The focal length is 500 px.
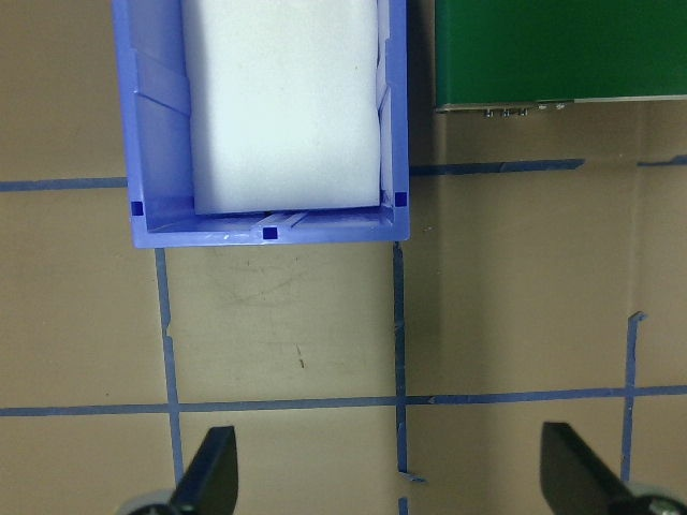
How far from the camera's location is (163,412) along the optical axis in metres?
0.509

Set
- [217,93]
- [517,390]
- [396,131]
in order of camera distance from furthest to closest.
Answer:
[517,390]
[217,93]
[396,131]

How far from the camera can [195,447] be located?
51.3 centimetres

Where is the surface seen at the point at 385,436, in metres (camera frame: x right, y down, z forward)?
(0.039, 0.182, 0.507)

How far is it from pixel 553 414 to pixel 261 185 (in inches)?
14.37

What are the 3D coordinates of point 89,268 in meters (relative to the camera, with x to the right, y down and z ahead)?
(-0.254, 0.011, 0.488)

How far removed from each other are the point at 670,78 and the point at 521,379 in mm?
292

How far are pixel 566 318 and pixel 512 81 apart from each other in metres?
0.239

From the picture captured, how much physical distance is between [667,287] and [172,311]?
0.483 m

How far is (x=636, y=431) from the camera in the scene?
501 mm

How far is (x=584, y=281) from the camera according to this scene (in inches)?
18.87

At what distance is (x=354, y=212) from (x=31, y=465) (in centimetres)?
43.9

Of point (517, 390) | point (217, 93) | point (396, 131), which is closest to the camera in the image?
point (396, 131)

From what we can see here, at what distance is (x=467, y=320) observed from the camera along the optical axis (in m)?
0.487

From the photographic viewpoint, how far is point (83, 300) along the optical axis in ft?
1.617

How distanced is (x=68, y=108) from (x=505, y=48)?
39.1 cm

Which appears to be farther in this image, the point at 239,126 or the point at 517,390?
the point at 517,390

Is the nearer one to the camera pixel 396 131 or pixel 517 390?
pixel 396 131

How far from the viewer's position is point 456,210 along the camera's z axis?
0.473 metres

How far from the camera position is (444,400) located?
1.641ft

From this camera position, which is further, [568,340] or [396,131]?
[568,340]

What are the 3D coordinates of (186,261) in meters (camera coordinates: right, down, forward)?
(-0.158, 0.003, 0.485)

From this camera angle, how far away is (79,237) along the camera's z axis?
483 mm
